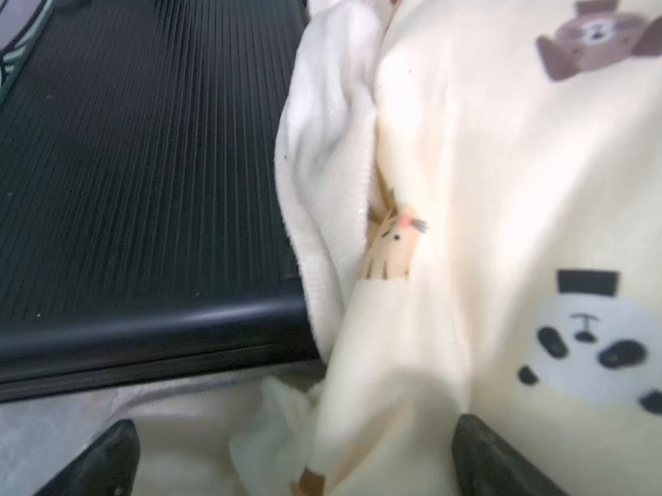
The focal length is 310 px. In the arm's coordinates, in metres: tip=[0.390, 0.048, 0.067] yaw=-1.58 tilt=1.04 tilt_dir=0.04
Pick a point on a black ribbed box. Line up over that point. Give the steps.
Black ribbed box: at (118, 159)
Going straight down, the gripper lands at: (295, 423)
Error right in the image ~ -0.089 m
Error up in the image ~ 0.112 m
Image right, in the arm's axes = (cos(yaw), sin(yaw)) = (cos(-1.58), sin(-1.58)) = (-0.009, -1.000)
Image up, in the arm's axes = (-sin(yaw), cos(yaw)) = (1.000, -0.009)
Move = error right * image right + error up * image up = -0.089 * (-0.009, -1.000) + 0.112 * (1.000, -0.009) = (0.113, 0.088) m
Goal = tip + move = (0.390, 0.048) + (0.113, 0.088) = (0.503, 0.136) m
Distance to move = sqrt(0.113**2 + 0.088**2) = 0.143 m
Lined up before moving (within 0.02 m)? 0.143 >= 0.02, so no
